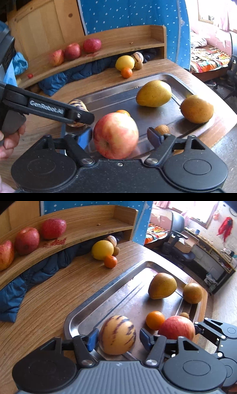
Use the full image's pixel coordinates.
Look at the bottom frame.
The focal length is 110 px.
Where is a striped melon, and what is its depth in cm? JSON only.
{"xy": [117, 335], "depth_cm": 11.8}
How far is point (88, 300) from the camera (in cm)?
19.1
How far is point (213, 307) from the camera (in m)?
1.364
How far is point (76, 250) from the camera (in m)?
0.257
